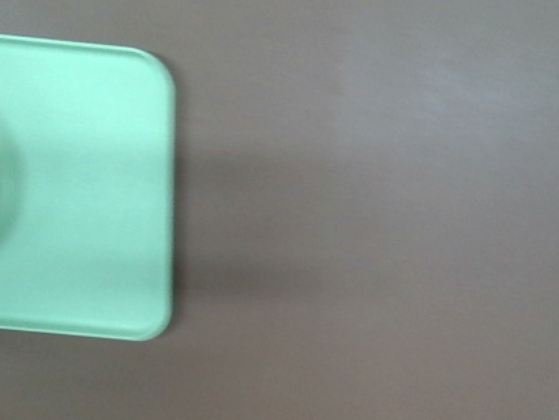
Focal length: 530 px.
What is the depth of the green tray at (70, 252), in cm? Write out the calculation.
Real size ≈ 26.8 cm
Opposite edges: (34, 330), (38, 40)
Size in pixels = √((38 − 34)² + (330 − 40)²) = 290 px
Depth = focal length × real size / size in pixels = 530 × 26.8 / 290 = 49.0 cm
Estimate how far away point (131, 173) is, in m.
0.475
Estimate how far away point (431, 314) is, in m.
0.517
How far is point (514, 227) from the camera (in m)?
0.493
